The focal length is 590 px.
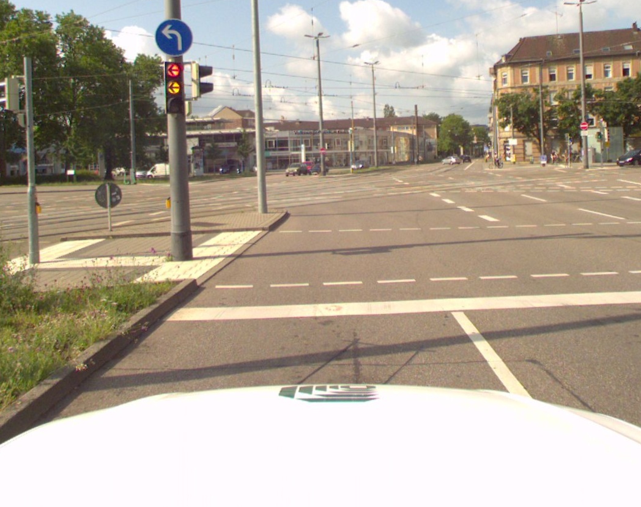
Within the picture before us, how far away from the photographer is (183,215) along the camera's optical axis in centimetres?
1837

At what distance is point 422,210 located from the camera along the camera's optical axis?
60.2 ft

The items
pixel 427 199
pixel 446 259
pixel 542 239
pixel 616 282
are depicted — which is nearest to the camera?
pixel 616 282

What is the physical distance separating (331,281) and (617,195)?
61.1 ft

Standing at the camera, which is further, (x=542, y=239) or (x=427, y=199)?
(x=427, y=199)

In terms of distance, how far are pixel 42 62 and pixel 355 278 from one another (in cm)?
5880

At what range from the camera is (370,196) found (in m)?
24.4

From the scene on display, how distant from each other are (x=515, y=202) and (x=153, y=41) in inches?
588

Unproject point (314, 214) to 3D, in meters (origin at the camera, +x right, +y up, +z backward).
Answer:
(-0.19, 1.17, -17.64)

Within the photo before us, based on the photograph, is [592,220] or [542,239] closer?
[542,239]

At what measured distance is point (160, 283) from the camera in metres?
7.03

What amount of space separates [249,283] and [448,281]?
99.9 inches

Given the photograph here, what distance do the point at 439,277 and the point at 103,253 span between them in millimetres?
6439

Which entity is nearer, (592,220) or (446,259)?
(446,259)

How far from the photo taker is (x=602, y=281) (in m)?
7.54

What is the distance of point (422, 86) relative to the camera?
33.1 m

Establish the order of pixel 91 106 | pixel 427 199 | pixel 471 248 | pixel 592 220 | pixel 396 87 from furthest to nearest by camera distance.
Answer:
pixel 91 106
pixel 396 87
pixel 427 199
pixel 592 220
pixel 471 248

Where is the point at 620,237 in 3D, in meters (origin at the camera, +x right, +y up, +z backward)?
(5.84, 0.34, -11.66)

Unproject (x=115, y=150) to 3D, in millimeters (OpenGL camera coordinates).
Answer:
(-25530, 12693, -72573)

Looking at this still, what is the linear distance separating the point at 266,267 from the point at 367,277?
1.79 metres

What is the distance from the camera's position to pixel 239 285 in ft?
25.3

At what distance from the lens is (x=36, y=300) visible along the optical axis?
263 inches

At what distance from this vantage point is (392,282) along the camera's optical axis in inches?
305
